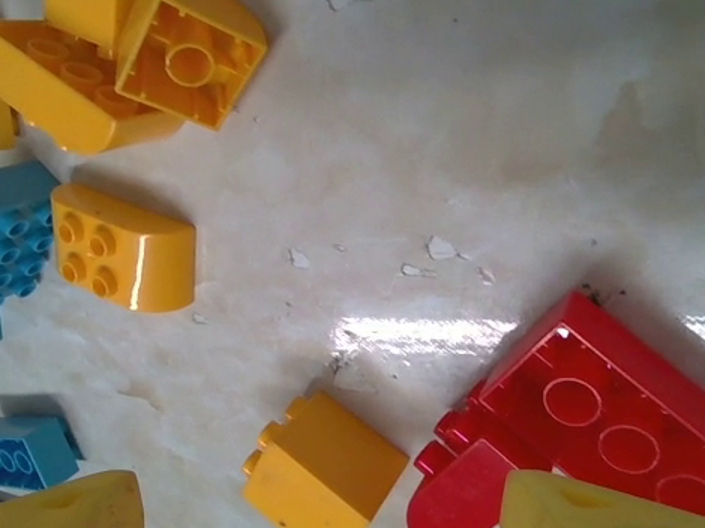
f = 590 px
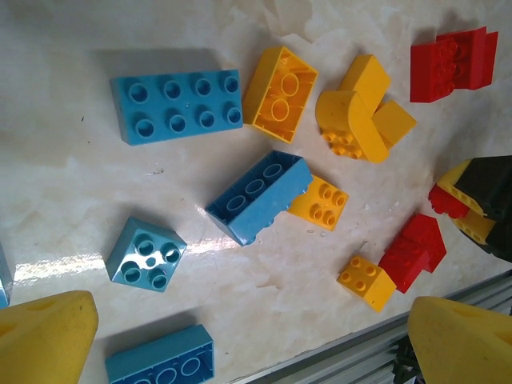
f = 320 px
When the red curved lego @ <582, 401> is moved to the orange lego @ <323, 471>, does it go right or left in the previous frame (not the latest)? left
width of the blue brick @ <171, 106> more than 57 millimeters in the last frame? no
